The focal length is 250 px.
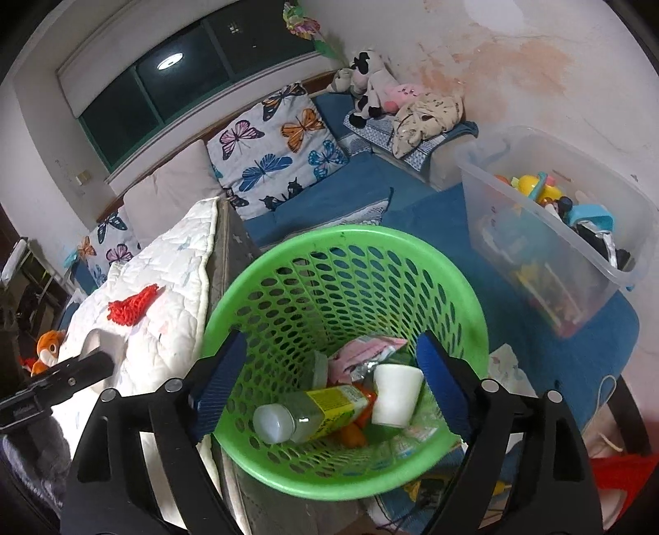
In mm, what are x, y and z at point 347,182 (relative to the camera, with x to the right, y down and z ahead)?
(64, -351, 1033)

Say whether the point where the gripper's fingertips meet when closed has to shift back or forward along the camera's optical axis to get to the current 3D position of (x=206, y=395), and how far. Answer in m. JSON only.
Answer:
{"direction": "back", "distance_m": 0.060}

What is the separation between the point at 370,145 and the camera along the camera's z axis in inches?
45.17

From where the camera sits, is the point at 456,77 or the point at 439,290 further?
the point at 456,77

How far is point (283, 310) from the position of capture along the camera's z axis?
330 millimetres

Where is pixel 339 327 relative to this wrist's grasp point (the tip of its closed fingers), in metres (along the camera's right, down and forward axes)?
(0.012, 0.065, 0.280)

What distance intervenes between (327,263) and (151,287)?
0.995 ft

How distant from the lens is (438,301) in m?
0.244

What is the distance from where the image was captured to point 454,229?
63.1cm

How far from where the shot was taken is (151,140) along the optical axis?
144.4cm

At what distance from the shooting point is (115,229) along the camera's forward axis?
1.010 meters

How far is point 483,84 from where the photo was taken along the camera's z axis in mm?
518

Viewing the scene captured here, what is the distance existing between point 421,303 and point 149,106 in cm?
232.2

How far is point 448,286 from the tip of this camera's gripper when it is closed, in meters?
0.139

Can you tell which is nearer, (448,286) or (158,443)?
(158,443)

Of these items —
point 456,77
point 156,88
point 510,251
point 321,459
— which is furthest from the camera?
point 156,88

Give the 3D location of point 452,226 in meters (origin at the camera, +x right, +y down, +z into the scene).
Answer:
(0.335, -0.110, 0.642)

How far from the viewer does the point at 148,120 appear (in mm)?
1407

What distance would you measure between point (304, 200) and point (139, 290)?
0.774 metres

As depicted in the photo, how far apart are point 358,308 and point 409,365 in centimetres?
11.7

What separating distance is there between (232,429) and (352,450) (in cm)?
17.7

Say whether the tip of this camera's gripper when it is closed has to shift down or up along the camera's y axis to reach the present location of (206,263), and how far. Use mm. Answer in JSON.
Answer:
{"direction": "up", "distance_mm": 40}

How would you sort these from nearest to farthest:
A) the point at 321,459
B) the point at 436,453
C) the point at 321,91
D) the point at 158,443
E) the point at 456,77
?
the point at 158,443 → the point at 436,453 → the point at 321,459 → the point at 456,77 → the point at 321,91

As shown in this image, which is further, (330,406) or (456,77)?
(456,77)

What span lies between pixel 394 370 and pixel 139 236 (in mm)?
1386

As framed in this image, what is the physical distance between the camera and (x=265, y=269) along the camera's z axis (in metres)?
0.290

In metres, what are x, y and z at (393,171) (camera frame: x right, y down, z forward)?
(0.252, -0.383, 0.966)
